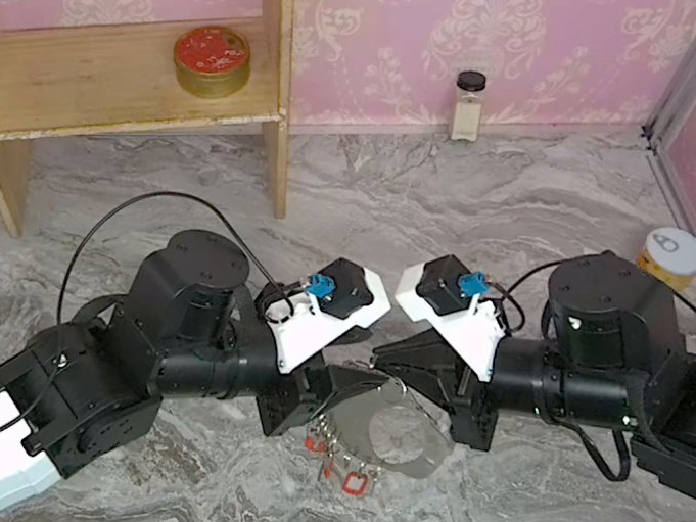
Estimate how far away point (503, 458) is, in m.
0.89
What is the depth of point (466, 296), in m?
0.52
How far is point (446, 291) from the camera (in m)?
0.51
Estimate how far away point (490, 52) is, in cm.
115.7
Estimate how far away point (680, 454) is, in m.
0.46
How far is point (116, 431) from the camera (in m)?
0.47
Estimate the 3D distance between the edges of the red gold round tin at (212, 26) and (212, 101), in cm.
10.5
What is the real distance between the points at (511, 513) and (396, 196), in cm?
47.3
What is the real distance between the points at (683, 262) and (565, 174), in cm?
23.2
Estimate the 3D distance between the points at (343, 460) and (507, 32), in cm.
69.4
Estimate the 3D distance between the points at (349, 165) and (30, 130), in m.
0.49
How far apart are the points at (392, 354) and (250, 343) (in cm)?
13.0
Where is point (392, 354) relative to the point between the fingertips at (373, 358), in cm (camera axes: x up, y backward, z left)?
0.6, 1.6, -1.3
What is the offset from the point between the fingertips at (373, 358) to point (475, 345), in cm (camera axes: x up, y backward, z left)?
2.2, 6.2, -6.6
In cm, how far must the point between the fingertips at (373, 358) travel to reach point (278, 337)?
10.7
